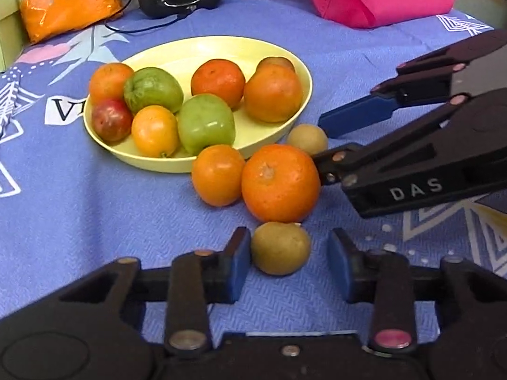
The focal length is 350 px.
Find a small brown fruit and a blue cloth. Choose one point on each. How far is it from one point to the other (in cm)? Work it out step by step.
Small brown fruit: pixel (281, 247), depth ≈ 15.1 cm
Blue cloth: pixel (41, 218), depth ≈ 17.5 cm
Difference in the image plane ≈ 14.9 cm
Depth difference = 17.5 - 15.1 = 2.4 cm
Straight-line distance = √(difference in the image plane² + depth difference²) = √(14.9² + 2.4²) = 15.1 cm
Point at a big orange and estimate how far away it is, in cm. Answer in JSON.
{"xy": [281, 183], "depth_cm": 16.6}
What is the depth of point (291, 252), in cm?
15.2
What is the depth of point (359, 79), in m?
0.321
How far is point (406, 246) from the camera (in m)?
0.169
